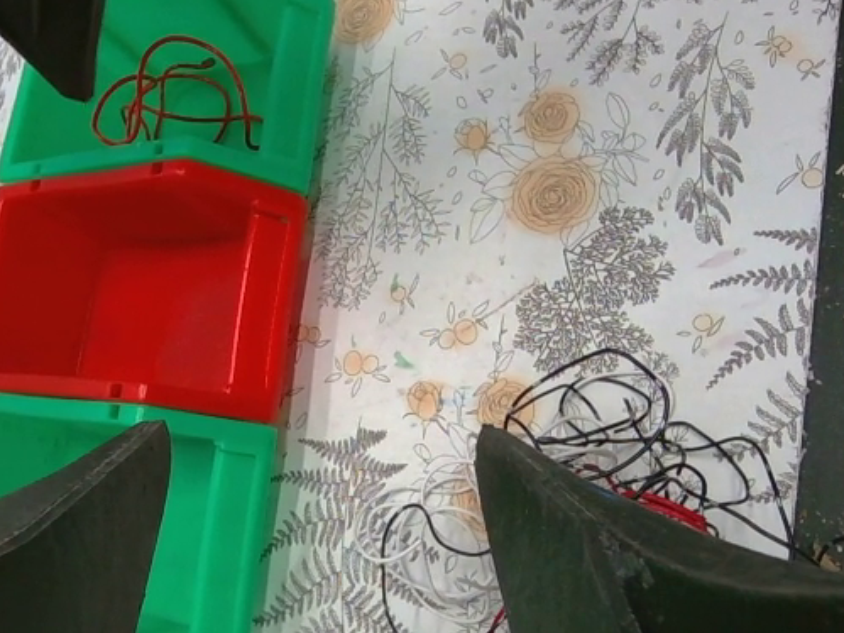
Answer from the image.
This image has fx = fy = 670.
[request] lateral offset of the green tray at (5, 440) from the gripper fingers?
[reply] 18.6 centimeters left.
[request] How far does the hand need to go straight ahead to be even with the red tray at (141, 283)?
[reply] About 22.6 centimeters.
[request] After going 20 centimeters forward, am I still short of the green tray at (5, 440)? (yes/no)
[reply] No.
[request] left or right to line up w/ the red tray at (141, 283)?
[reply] Left.
